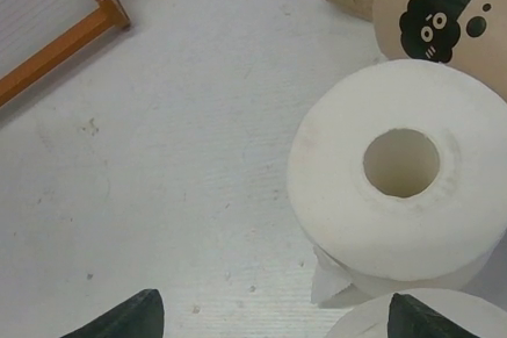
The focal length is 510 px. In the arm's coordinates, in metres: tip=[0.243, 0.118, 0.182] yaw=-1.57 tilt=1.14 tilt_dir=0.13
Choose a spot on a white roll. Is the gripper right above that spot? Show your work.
White roll: at (408, 150)
Spot straight below the gripper: (326, 325)
Error right in the picture ~ 0.040 m
Error up in the picture ~ 0.084 m
Picture right, in the arm's axes = (cos(yaw), sin(yaw)) = (cos(-1.57), sin(-1.57)) = (0.001, -1.000)
Picture up, in the arm's axes = (-sin(yaw), cos(yaw)) = (1.000, 0.001)
Move = error right * picture right + error up * picture up = 0.040 * (0.001, -1.000) + 0.084 * (1.000, 0.001) = (0.084, -0.040) m
Goal = tip + move = (0.243, 0.118) + (0.084, -0.040) = (0.327, 0.078) m
Length of the move = sqrt(0.084**2 + (-0.040)**2) = 0.093 m
Lined up (within 0.02 m)? 0.093 >= 0.02, so no
